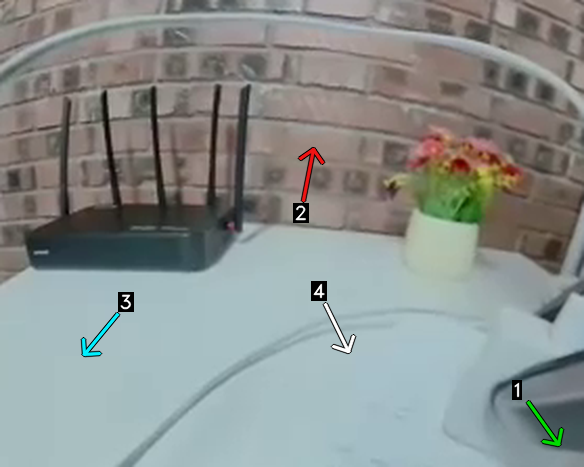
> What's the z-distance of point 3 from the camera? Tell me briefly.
Close to 214 mm.
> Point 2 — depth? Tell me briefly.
553 mm or so.
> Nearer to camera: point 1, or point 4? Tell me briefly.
Point 1, I think.
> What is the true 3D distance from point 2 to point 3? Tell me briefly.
About 450 mm.
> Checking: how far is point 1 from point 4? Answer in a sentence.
It's about 167 mm.
